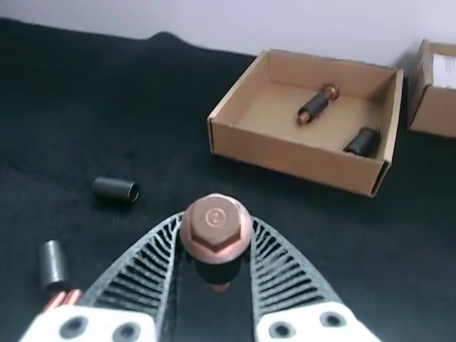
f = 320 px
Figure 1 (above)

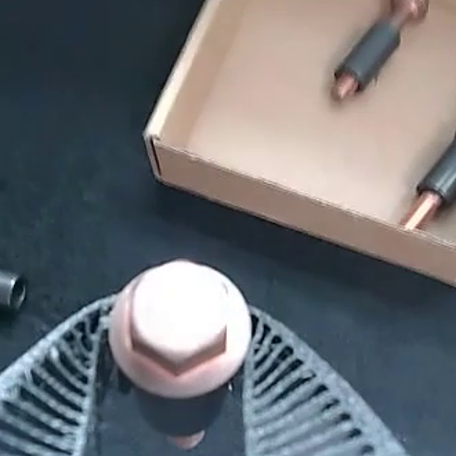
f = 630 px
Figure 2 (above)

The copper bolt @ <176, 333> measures 1.0 in across.
